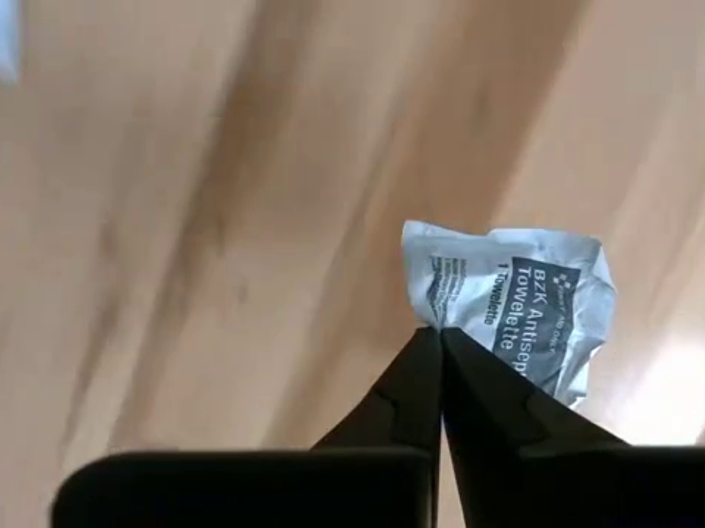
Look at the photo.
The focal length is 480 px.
Could you tell me how far apart pixel (222, 219) and pixel (72, 242) really are?
I get 4.0 cm.
How much distance lies between pixel (268, 101) and pixel (240, 343), point to point?
7.4 cm or so.
am i right that pixel (667, 223) is further from camera than pixel (196, 82)
Answer yes or no.
Yes.
what is distance of pixel (72, 242) to the camera
I'd say 13.9 cm.
